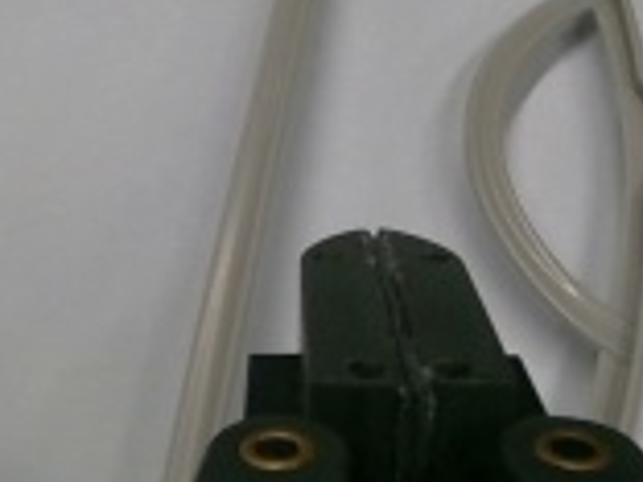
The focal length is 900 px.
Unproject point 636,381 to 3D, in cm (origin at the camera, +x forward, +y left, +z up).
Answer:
(20.2, -7.0, -3.1)

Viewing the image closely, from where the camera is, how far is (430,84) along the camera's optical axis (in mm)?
257

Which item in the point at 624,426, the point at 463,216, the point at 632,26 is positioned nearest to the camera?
the point at 624,426

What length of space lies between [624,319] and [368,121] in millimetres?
86

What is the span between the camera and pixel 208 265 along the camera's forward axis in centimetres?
22.5

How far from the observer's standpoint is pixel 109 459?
0.197 metres

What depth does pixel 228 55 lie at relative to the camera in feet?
0.873

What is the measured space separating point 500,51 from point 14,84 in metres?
0.141

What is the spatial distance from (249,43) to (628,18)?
0.110 metres

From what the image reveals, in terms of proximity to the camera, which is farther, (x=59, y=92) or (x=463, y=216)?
(x=59, y=92)

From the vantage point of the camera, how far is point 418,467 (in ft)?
0.255

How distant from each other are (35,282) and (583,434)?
0.581 feet

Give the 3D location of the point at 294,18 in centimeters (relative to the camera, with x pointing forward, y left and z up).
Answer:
(27.2, 0.8, 6.7)

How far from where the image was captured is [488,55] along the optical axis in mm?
254

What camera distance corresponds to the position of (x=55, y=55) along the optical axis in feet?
0.880

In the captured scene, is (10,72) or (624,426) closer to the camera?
(624,426)

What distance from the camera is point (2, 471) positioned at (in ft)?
0.643

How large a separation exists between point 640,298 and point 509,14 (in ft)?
0.336

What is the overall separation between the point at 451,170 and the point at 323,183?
34mm

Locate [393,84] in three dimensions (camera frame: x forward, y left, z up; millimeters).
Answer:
(258, -20, 45)

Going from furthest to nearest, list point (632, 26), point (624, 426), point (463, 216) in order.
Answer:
point (632, 26) → point (463, 216) → point (624, 426)

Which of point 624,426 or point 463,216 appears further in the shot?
point 463,216

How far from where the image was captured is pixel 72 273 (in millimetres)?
225
